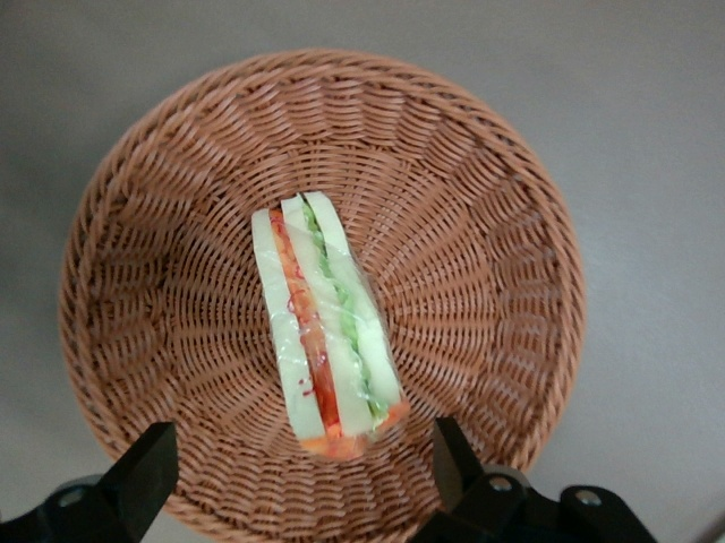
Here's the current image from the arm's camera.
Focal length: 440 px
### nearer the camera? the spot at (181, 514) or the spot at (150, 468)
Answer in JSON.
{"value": "spot at (150, 468)"}

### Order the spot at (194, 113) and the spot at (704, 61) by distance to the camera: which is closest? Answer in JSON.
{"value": "spot at (194, 113)"}

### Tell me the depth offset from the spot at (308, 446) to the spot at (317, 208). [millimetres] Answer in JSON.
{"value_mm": 79}

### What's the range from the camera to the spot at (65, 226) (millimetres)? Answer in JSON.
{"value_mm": 285}

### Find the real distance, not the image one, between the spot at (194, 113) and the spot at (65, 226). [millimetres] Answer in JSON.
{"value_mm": 134}

